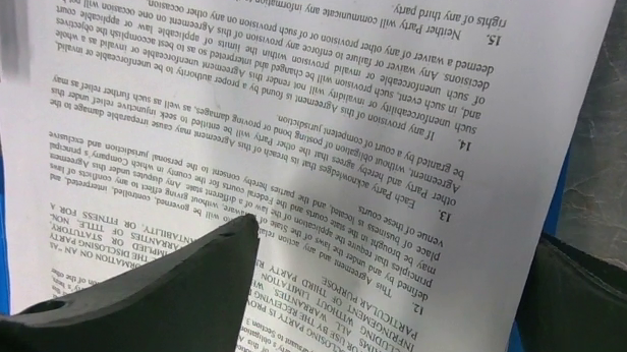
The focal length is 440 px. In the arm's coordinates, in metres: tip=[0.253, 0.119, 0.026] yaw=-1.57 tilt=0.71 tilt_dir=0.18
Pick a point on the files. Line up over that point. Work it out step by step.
Files: pixel (257, 80)
Going straight down, the gripper lands at: (377, 224)
Offset right in the image ≈ -0.045 m
Offset up in the image ≈ 0.048 m
Image right, in the arm's axes = (cos(yaw), sin(yaw)) = (cos(-1.57), sin(-1.57)) = (0.001, -1.000)
Image up, in the arm's axes = (-sin(yaw), cos(yaw)) = (1.000, 0.001)
Move = offset right × image right + offset up × image up = -0.045 × (0.001, -1.000) + 0.048 × (1.000, 0.001) = (0.048, 0.045) m
New position = tip + move = (0.253, 0.119) + (0.048, 0.045) = (0.301, 0.164) m
Distance to move = √(0.048² + 0.045²) = 0.066 m
Lined up before moving (within 0.02 m)? 0.066 ≥ 0.02, so no
